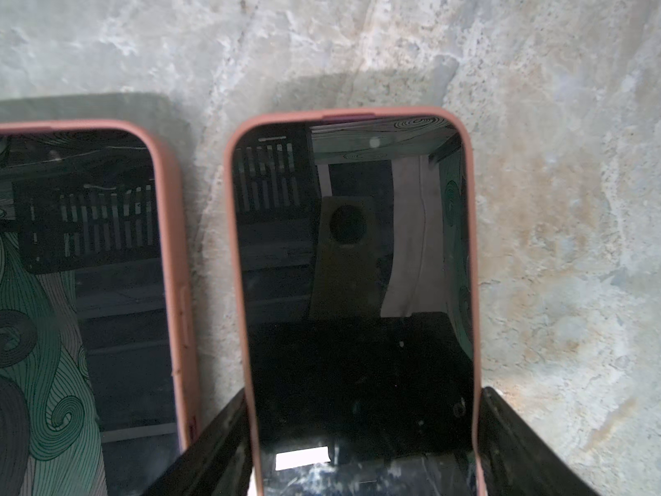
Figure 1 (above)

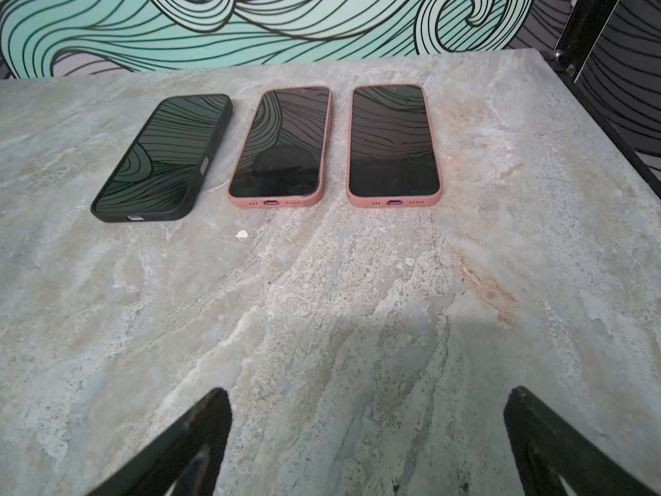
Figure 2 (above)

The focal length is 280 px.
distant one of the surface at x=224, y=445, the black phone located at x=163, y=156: the black phone located at x=163, y=156
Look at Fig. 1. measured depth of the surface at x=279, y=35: 9.9 cm
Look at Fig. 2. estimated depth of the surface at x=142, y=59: 41.0 cm
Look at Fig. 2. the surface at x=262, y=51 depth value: 38.6 cm
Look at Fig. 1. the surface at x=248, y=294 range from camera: 9.2 cm
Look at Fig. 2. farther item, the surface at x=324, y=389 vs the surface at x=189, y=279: the surface at x=189, y=279
